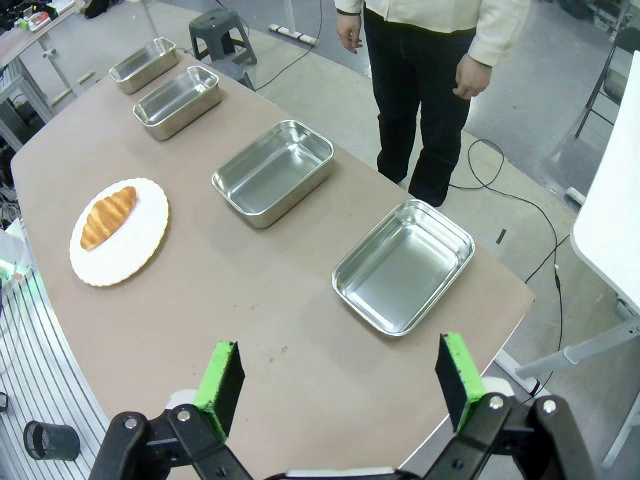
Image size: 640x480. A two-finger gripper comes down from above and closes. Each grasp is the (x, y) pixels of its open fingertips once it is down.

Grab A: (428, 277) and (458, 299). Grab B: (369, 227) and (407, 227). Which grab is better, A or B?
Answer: A

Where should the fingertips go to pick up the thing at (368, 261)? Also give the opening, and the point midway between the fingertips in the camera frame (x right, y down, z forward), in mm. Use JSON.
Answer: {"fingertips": [[427, 292], [443, 305]], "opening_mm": 30, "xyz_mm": [158, 72, 478]}

